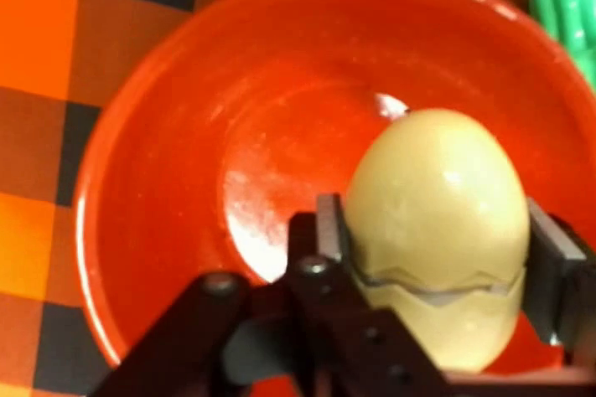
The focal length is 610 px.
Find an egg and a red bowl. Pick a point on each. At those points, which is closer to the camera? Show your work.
Egg: at (438, 211), depth ≈ 13.5 cm
Red bowl: at (173, 155), depth ≈ 20.9 cm
Depths: 13.5 < 20.9
Closer: egg
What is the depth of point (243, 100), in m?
0.216
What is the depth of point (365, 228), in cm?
14.2
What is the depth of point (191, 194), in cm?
22.5
